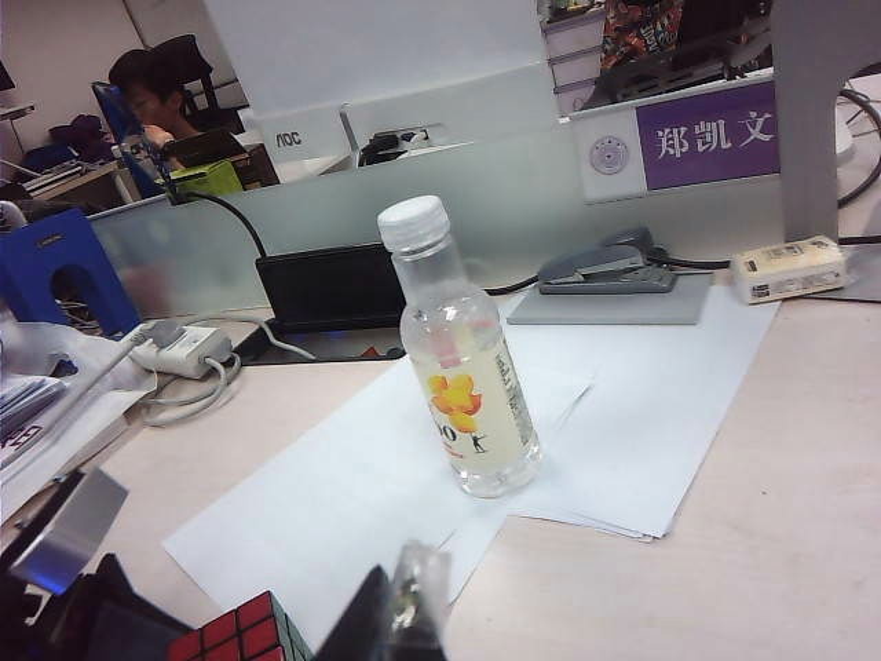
Figure out the length of the bottle. In mm, please.
Approx. 202 mm.
What's the actual width across the bottle in mm?
Approx. 59 mm.
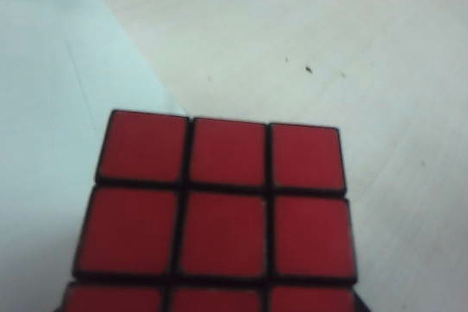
What's the actual width across the cube seen at x=130, y=222 in mm?
Approx. 17 mm.
